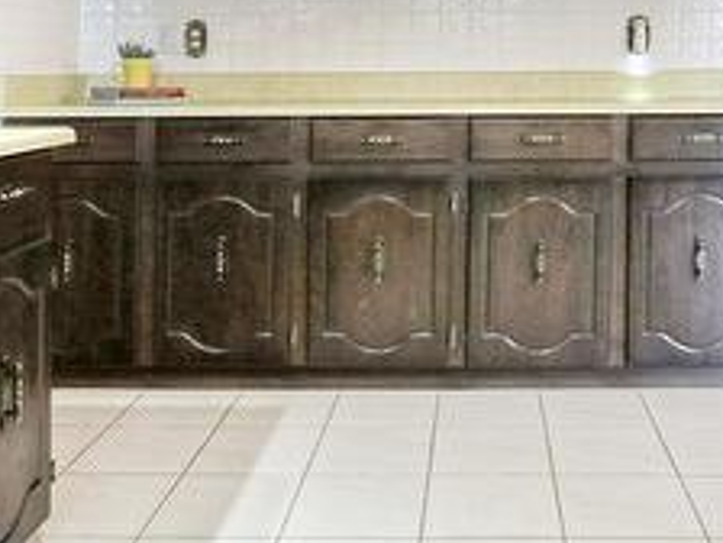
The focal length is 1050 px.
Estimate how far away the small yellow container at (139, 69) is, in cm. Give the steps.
Endpoints: (136, 42), (136, 89)
Actual span: about 17.1 cm
Span in pixels = 89 - 42 = 47 px
Distance = focal length * actual span / span in pixels = 1050 * 17.1 / 47 = 382.0 cm
